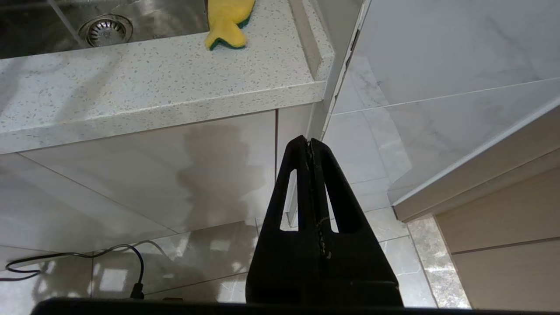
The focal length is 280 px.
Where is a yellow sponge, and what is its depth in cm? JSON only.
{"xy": [222, 19], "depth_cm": 31.8}
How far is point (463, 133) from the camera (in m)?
0.49
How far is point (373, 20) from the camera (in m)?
0.22
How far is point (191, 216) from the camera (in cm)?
80.9
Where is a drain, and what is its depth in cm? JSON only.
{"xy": [107, 31], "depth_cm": 60.3}
